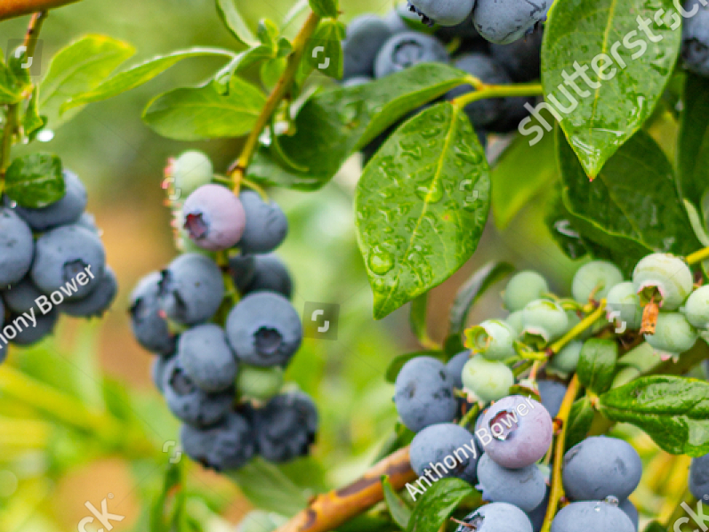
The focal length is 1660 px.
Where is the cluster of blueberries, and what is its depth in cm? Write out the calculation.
Position in the image: (229, 349)
Endpoints: (200, 152), (243, 463)
Size in pixels = √((243 - 200)² + (463 - 152)²) = 314 px
Physical size ≈ 5.9 cm
Depth = focal length · physical size / size in pixels = 1660 · 5.9 / 314 = 31.2 cm
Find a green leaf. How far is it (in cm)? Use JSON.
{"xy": [610, 39], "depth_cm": 26.5}
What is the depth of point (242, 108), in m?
0.293
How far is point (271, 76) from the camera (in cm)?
29.6
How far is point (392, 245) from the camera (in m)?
0.259
